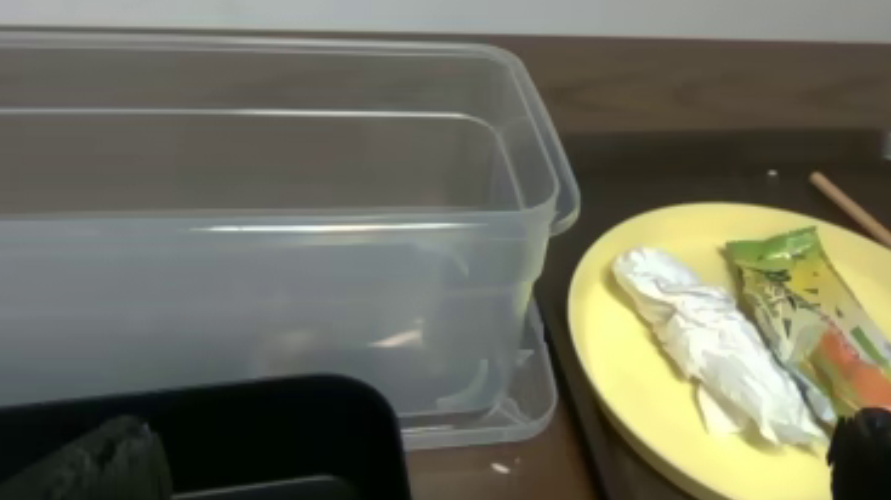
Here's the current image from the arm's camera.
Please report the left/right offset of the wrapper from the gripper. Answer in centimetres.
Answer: Probably 13.7cm to the right.
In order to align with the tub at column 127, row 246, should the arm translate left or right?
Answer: Looks like left.
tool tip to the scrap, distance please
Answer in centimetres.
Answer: Around 23.0cm to the scrap.
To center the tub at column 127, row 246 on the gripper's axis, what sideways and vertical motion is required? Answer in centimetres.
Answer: The gripper should go 10.2cm to the left and 4.2cm down.
